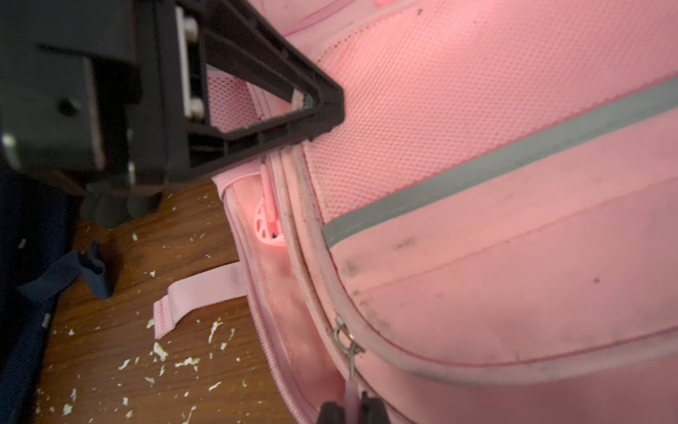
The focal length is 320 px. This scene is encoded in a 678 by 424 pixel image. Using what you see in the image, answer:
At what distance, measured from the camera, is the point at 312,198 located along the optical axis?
0.468 feet

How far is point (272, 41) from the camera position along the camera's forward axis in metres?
0.130

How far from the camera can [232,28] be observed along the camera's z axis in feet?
0.429

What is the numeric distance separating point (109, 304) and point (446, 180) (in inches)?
12.02

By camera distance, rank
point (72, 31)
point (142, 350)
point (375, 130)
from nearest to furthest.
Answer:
point (72, 31) < point (375, 130) < point (142, 350)

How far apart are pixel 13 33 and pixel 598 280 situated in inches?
6.73

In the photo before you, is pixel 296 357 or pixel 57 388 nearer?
pixel 296 357

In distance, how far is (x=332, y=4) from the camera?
0.165m

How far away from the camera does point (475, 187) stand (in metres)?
0.117

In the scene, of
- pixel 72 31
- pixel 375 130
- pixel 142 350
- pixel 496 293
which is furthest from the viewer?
pixel 142 350

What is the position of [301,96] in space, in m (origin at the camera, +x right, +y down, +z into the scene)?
(-0.016, -0.046, 0.140)

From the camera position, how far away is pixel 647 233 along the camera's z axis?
96 mm

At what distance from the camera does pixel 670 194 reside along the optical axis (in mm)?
96

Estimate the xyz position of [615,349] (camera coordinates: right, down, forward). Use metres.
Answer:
(0.080, 0.037, 0.094)

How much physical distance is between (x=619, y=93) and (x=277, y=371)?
16.3 cm

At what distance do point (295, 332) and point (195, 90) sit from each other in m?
0.106

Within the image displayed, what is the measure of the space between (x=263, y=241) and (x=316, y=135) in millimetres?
53

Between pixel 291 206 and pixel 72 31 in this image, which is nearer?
pixel 72 31

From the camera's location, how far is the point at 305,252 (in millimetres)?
142

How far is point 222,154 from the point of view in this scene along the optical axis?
12.3 cm

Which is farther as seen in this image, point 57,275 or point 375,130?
point 57,275

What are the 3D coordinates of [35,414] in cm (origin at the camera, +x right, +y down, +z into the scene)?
(-27.9, 17.4, 27.3)

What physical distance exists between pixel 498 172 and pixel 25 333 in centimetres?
41.0
